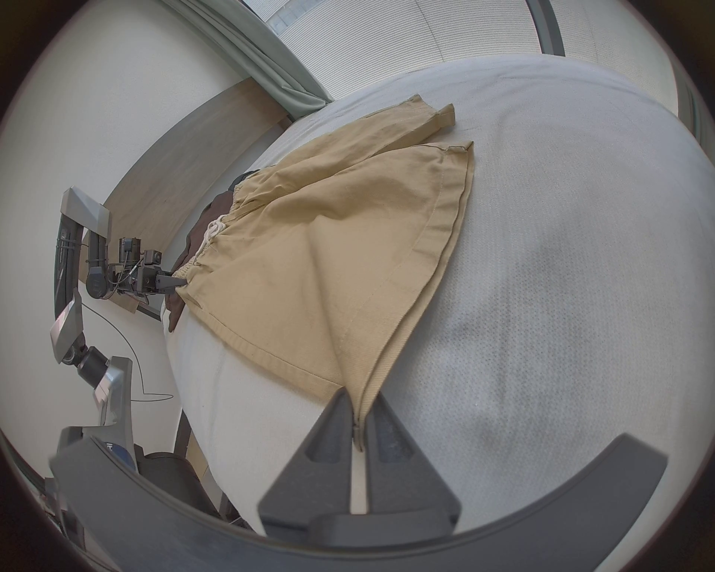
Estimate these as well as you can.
Prompt: Find the depth of the surface at 231,447.
Response: 12.7 centimeters.

Prompt: Find the depth of the surface at 309,420.
Response: 10.8 centimeters.

Prompt: Find the depth of the surface at 243,277.
Response: 21.2 centimeters.

Prompt: Find the depth of the surface at 422,251.
Response: 11.7 centimeters.

Prompt: Find the depth of the surface at 194,231.
Response: 45.9 centimeters.

Prompt: Find the depth of the surface at 444,175.
Response: 13.2 centimeters.

Prompt: Could you tell me how far apart the surface at 422,251 and the surface at 404,215 really are?
Response: 4.1 centimeters.

Prompt: How far is the surface at 404,215 from where the picture was taken?
Response: 14.1 centimeters.

